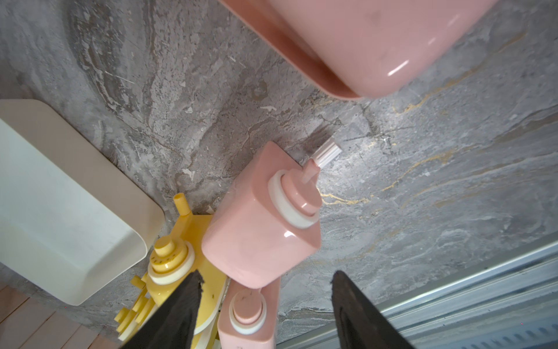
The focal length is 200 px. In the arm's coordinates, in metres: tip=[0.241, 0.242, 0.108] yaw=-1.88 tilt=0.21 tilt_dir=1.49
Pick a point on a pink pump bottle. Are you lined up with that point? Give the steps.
Pink pump bottle: pixel (262, 234)
Going straight down, the gripper lands at: (275, 251)
Gap right in the picture ≈ -0.007 m
Gap up in the picture ≈ 0.011 m
Picture right, in the arm's axes = (cos(yaw), sin(yaw)) = (cos(-1.88), sin(-1.88)) = (-0.304, -0.953)
Picture up, in the arm's axes = (-sin(yaw), cos(yaw)) = (0.953, -0.304)
Move = gap right × picture right + gap up × picture up = -0.007 × (-0.304, -0.953) + 0.011 × (0.953, -0.304) = (0.013, 0.003) m
Goal = tip + move = (0.241, 0.242) + (0.013, 0.003) = (0.254, 0.245) m
Distance to move = √(0.013² + 0.003²) = 0.013 m
Lined up (within 0.02 m)? 0.013 < 0.02, so yes
